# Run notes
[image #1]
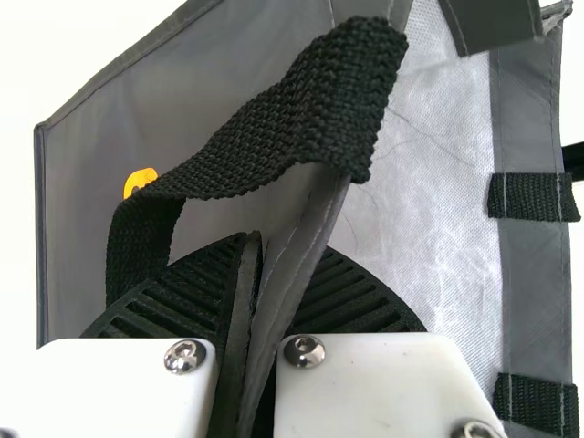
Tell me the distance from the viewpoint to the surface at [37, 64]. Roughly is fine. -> 0.40 m
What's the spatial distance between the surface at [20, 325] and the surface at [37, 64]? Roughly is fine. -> 0.28 m
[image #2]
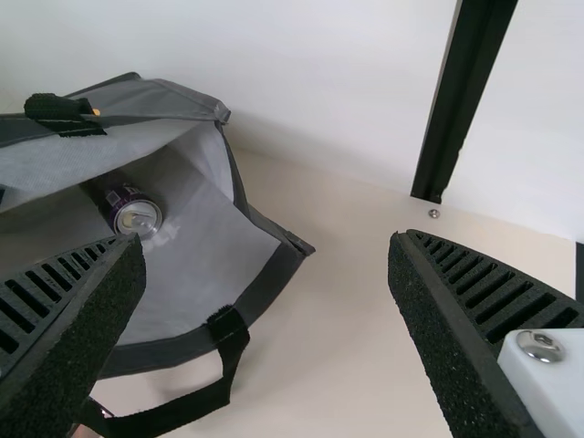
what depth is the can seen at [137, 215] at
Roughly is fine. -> 0.41 m
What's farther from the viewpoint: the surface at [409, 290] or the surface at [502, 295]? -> the surface at [409, 290]
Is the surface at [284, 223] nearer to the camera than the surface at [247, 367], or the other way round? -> the surface at [247, 367]
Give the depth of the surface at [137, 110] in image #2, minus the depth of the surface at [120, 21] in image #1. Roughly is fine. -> -0.14 m
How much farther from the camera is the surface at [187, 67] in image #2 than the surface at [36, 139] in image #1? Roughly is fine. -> 0.10 m
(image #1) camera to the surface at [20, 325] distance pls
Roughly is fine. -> 0.36 m
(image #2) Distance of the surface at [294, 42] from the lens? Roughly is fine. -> 0.38 m
